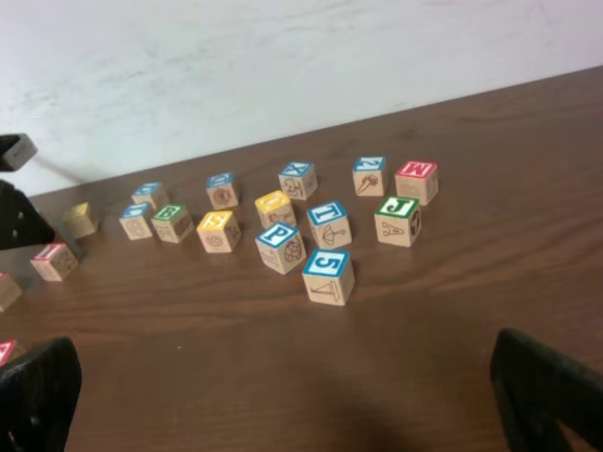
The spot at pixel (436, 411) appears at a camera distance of 23 centimetres.
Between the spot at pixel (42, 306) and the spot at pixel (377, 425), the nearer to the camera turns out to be the spot at pixel (377, 425).
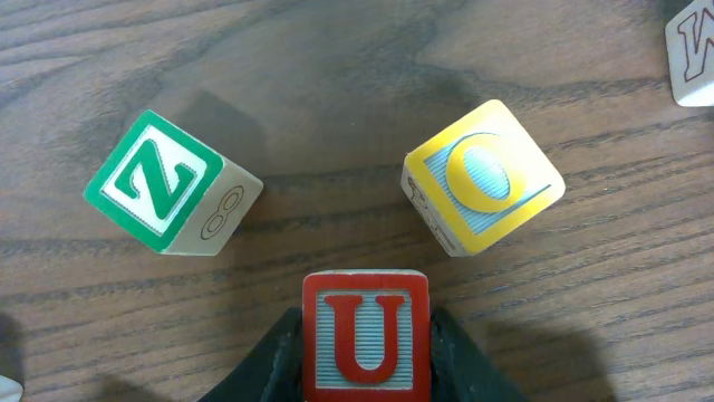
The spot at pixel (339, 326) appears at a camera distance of 8 centimetres.
